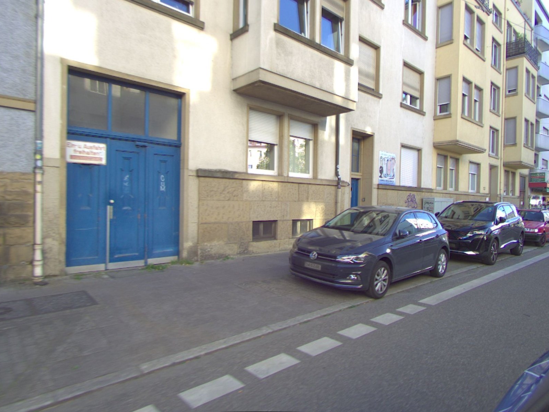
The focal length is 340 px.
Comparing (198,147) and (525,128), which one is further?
(525,128)

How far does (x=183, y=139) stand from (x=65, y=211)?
2732mm

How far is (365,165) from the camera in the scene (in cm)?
1270

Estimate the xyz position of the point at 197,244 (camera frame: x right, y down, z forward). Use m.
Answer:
(-1.76, 0.84, 7.67)

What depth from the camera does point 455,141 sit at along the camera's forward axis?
49.7 feet

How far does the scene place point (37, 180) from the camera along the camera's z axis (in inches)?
220

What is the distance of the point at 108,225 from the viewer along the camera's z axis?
6.58m

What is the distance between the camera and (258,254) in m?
8.62

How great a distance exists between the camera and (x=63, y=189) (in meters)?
5.85

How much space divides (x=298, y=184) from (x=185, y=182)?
11.6 feet

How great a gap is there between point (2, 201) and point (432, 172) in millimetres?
15554

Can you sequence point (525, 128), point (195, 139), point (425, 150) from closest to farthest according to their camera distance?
point (195, 139) < point (425, 150) < point (525, 128)

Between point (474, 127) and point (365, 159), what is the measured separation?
7.12 m

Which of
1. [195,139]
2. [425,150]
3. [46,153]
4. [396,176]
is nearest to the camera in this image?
[46,153]

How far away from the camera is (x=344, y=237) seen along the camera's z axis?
5.85m

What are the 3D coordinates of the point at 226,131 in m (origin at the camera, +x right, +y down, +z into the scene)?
(-1.16, -1.72, 8.14)

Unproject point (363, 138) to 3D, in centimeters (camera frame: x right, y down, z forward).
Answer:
(329, -243, 1275)

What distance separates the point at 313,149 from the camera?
10.5 m

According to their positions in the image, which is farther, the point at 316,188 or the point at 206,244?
the point at 316,188

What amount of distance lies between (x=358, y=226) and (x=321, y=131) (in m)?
4.82

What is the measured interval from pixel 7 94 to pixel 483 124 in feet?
61.8

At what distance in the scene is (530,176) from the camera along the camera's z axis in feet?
89.9

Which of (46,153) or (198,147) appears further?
(198,147)
